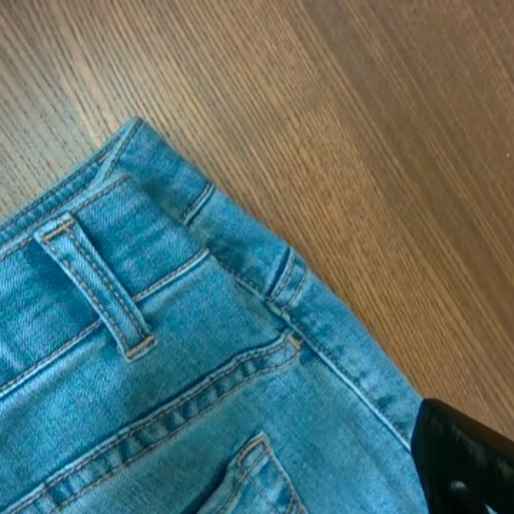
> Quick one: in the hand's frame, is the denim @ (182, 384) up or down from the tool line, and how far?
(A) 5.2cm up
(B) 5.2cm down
B
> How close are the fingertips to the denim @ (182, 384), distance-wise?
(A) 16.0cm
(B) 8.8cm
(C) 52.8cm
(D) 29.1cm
B
